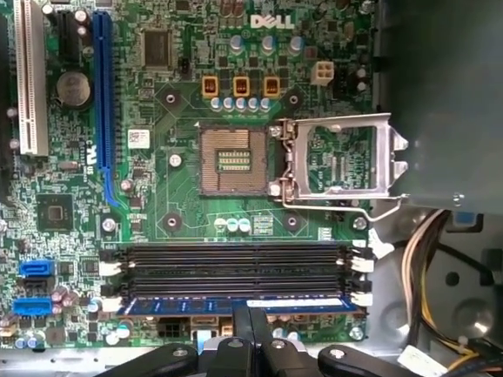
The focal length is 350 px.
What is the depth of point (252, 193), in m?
0.211
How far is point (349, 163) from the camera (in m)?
0.214
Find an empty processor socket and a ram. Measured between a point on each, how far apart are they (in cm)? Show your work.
Empty processor socket: pixel (233, 160), depth ~ 21.0 cm
Ram: pixel (211, 306), depth ~ 20.0 cm
Difference across the image ~ 8.7 cm
Depth difference = 21.0 - 20.0 = 1.0 cm
Distance = sqrt(difference across the image**2 + depth difference**2) = sqrt(8.7**2 + 1.0**2) = 8.8 cm
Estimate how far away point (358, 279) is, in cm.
20.7
